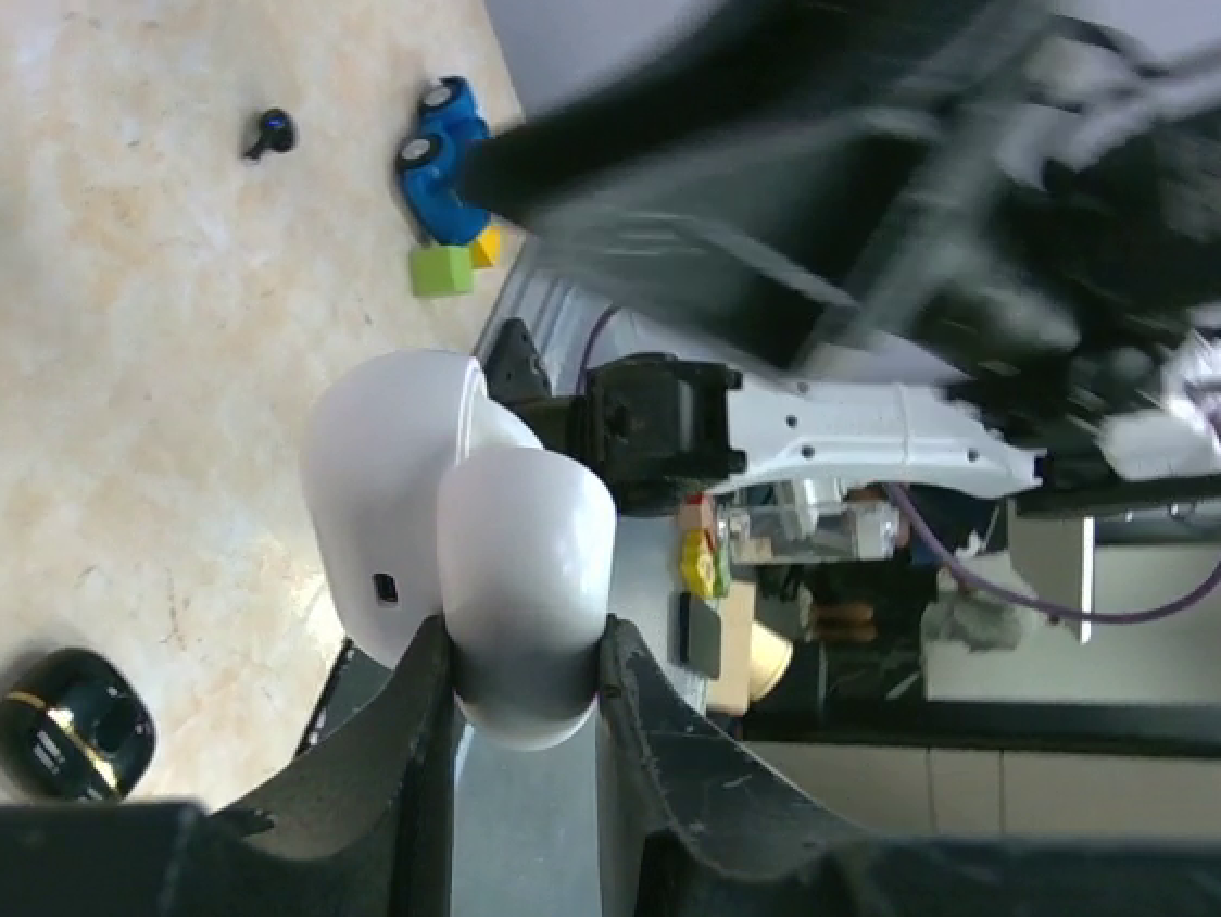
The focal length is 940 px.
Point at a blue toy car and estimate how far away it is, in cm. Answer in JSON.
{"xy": [424, 190], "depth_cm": 50.8}
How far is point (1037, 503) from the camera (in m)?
0.551
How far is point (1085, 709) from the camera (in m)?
4.083
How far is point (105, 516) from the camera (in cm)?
32.7
